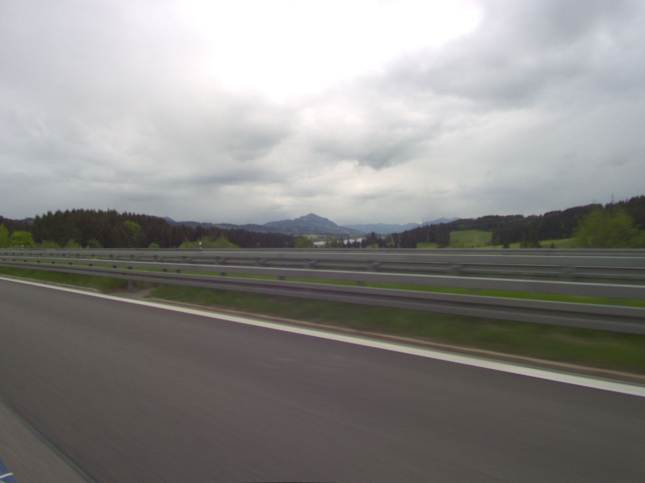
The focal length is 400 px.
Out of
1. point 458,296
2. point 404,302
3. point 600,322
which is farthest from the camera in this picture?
point 458,296

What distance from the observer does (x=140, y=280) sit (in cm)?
1169

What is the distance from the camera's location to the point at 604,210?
24723mm

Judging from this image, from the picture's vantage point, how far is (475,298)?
19.6 feet

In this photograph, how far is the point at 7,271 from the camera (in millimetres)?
19889

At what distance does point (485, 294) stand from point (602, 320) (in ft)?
6.34

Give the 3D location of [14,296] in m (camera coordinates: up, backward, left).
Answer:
(-1.70, -12.07, 9.81)

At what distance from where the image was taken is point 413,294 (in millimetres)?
7965

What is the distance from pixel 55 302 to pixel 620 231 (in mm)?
27364

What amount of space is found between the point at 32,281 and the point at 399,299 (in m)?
17.0

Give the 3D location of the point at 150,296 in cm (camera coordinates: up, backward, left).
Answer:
(-168, -1215, 536)

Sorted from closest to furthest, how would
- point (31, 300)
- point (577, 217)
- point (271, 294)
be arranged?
1. point (271, 294)
2. point (31, 300)
3. point (577, 217)

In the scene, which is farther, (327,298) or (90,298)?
(90,298)

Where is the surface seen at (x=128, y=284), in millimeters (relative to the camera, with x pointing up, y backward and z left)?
(-1396, -13027, 6509)

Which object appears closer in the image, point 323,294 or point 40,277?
point 323,294

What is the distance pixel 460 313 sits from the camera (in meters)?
6.04

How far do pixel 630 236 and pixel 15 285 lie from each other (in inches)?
1219

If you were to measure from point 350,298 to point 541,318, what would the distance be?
2953 millimetres

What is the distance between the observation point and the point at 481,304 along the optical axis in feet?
19.5

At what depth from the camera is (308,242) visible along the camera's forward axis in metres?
38.6

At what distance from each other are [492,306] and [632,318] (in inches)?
59.8

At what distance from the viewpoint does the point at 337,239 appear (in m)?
36.0

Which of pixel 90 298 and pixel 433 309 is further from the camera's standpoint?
pixel 90 298
